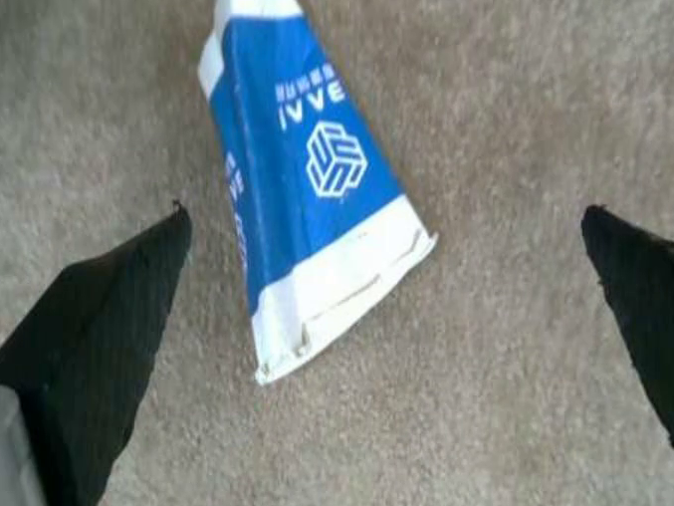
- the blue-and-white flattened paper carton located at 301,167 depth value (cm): 19.5
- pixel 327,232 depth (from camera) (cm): 19.9
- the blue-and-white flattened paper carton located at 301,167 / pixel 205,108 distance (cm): 7.7
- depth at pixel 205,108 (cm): 24.4
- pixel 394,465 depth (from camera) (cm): 22.0
